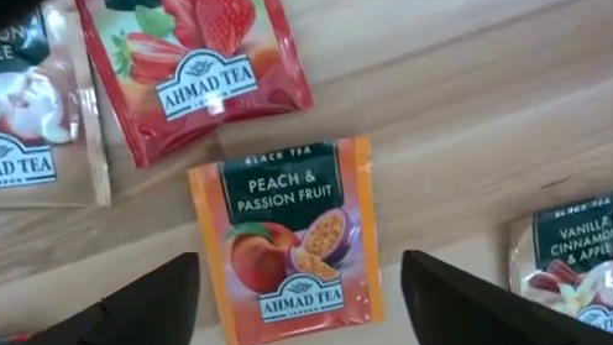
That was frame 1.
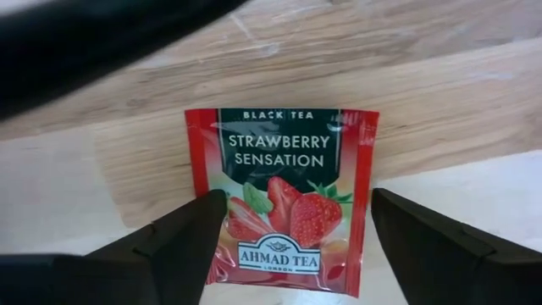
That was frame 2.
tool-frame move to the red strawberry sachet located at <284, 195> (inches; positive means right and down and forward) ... -0.2, -0.4, -0.5
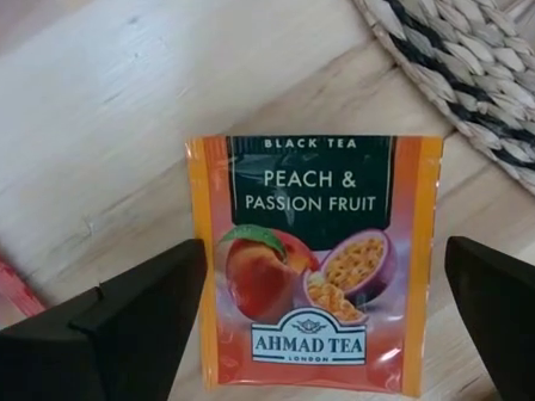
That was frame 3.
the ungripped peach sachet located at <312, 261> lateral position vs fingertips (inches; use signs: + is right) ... -0.2
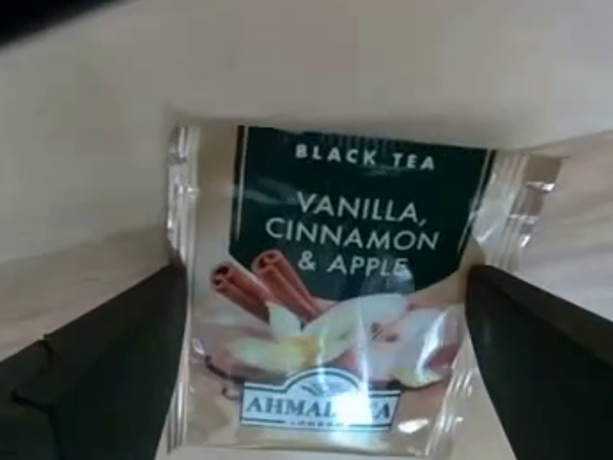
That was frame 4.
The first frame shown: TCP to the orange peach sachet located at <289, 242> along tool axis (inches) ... 1.6
